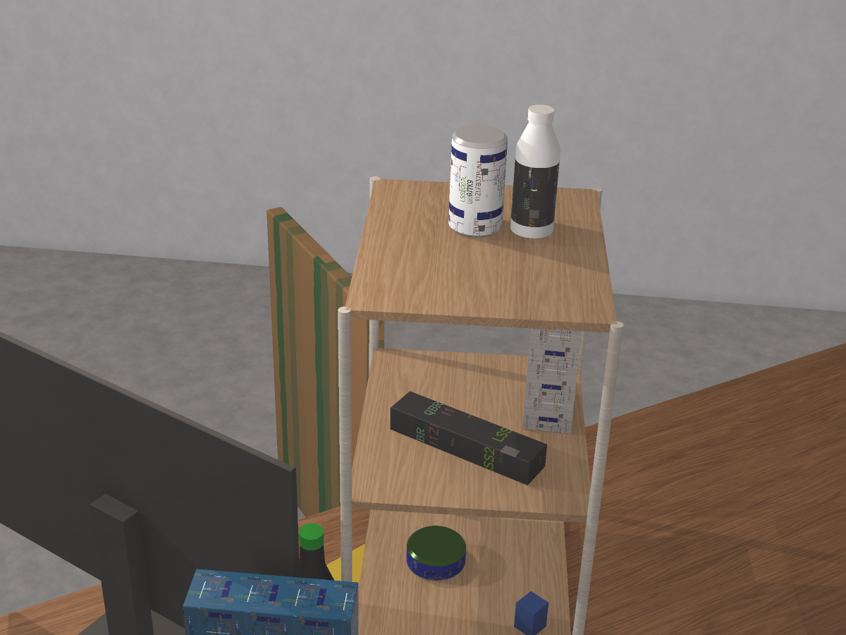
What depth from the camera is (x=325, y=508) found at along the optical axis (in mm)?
3073

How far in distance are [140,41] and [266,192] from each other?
66.5cm

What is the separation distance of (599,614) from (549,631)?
89mm

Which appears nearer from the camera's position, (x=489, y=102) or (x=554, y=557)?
(x=554, y=557)

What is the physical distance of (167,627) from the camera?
1619mm

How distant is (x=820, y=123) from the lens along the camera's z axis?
12.895 feet

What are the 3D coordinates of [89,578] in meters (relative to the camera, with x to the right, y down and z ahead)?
(-0.837, 0.655, 3.022)

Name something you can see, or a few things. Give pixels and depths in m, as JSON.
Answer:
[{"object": "box", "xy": [551, 379], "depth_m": 1.530}]

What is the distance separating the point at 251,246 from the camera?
4.412m

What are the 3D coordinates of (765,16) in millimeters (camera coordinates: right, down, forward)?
(1075, -942, 3777)

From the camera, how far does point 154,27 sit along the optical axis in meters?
4.027

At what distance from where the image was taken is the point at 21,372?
56.33 inches

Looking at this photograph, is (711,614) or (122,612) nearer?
(122,612)

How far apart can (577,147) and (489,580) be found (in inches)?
101.49

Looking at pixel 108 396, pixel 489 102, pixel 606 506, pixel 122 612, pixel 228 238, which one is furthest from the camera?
pixel 228 238

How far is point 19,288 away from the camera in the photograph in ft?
13.970

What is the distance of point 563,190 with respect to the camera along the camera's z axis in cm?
158.3

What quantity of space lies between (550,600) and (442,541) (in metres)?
0.173
